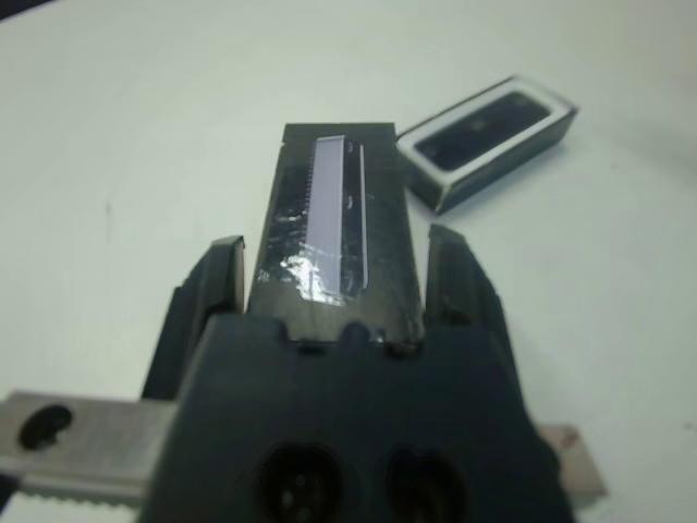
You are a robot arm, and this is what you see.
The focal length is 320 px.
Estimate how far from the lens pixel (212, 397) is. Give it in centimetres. About 4.6 centimetres from the camera.
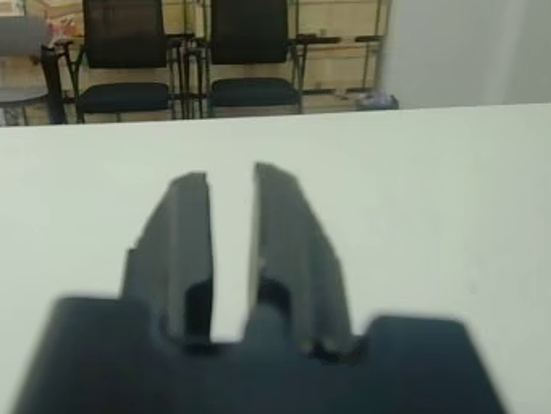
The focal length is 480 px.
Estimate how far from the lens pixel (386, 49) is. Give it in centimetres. About 262.2 centimetres from the camera.
